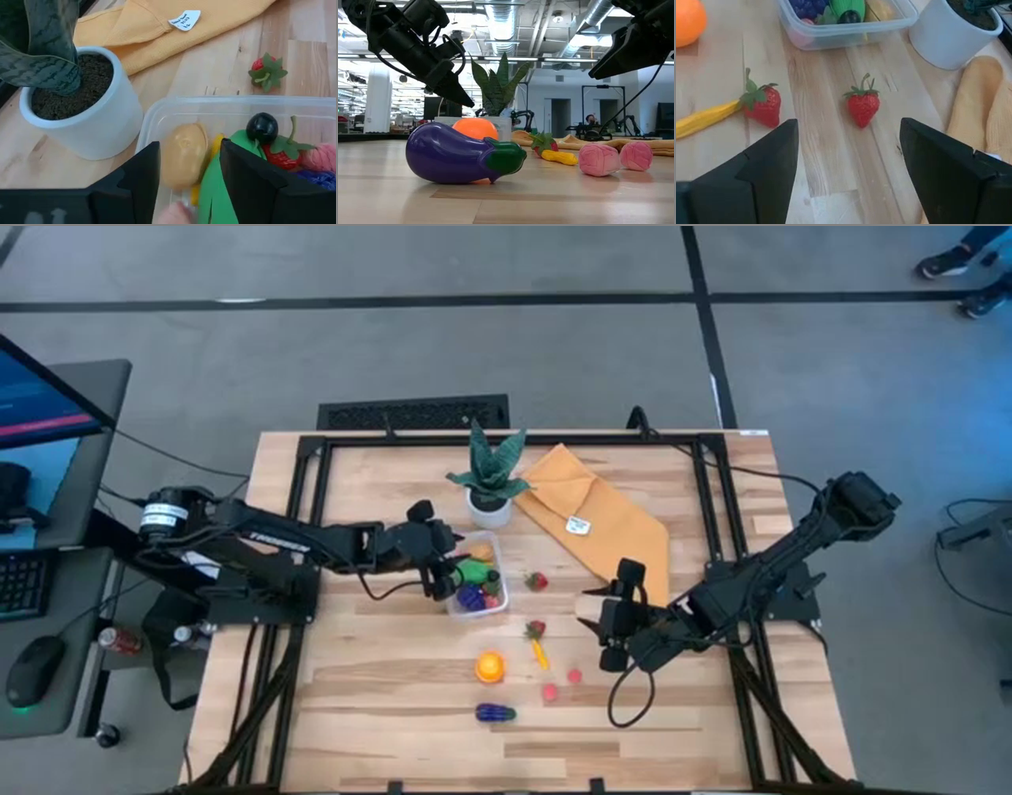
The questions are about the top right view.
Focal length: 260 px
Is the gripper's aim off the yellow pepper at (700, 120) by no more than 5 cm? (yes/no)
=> no
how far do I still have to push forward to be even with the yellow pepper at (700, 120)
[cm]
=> roughly 8.7 cm
